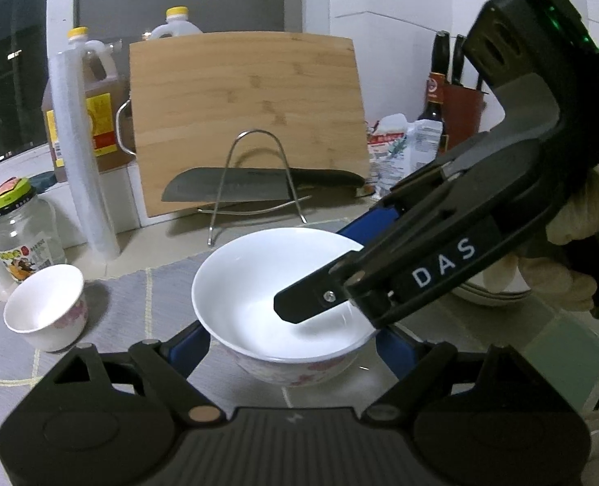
<question>For pixel x=276, y=281 and pixel x=316, y=144, whose distance to the camera is larger?</question>
<answer>pixel x=316, y=144</answer>
<question>For pixel x=420, y=275 and pixel x=464, y=20, whose distance to the camera is larger?</question>
<answer>pixel x=464, y=20</answer>
<question>For pixel x=258, y=130 and pixel x=246, y=276, whose distance to the camera is larger?</question>
<answer>pixel x=258, y=130</answer>
<question>Distance from camera to pixel x=41, y=283: does it exceed 61 centimetres? Yes or no?</question>
<answer>No.</answer>
<question>How far apart are pixel x=258, y=130 and pixel x=41, y=283 in real space, point to point in cm?</question>
<answer>33.0</answer>
